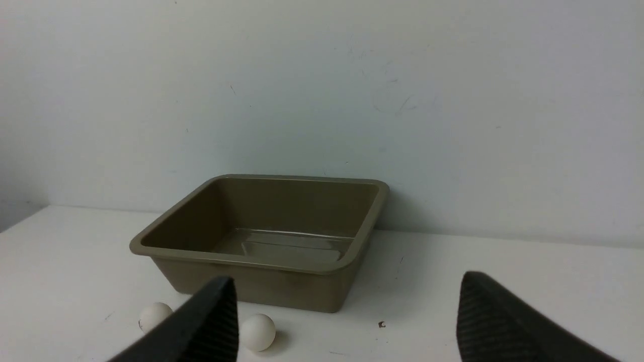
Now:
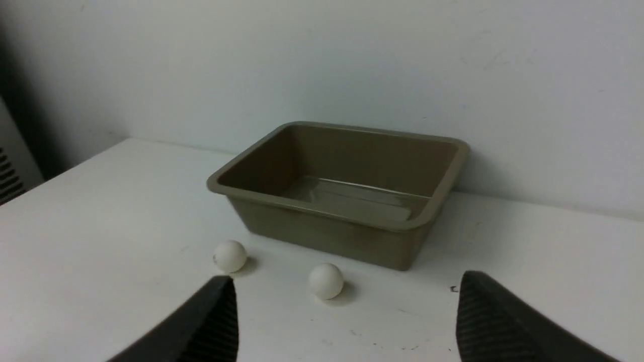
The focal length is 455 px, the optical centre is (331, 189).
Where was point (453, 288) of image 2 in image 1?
[381, 324]
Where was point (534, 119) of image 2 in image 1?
[440, 158]
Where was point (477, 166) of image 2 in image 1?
[396, 204]
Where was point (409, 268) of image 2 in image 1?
[340, 309]
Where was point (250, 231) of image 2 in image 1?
[178, 291]
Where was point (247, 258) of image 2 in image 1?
hidden
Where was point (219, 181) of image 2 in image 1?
[143, 242]
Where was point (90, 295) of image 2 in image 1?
out of view
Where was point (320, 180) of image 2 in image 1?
[251, 231]
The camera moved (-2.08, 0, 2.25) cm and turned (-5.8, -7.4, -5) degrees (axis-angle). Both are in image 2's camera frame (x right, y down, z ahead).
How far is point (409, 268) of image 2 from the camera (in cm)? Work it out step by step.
In image 1: (340, 309)
Lens distortion: small
Without the rotation = (340, 309) rotated by (5.8, 7.4, 5) degrees = (390, 265)
Parallax in x = 390 - 409 = -19 px
Pixels from centre = 390 - 331 = 59 px
Depth = (focal length * move right - pixels from centre * move ahead) / parallax = (455 * (-2.08) - 59 * 2.25) / (-19) = (-946.4 - 132.75) / (-19) = -1079.15 / (-19) = 56.8 cm
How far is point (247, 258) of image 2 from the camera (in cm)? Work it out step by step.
In image 1: hidden, so can't triangulate
Depth by eye: about 60.9 cm
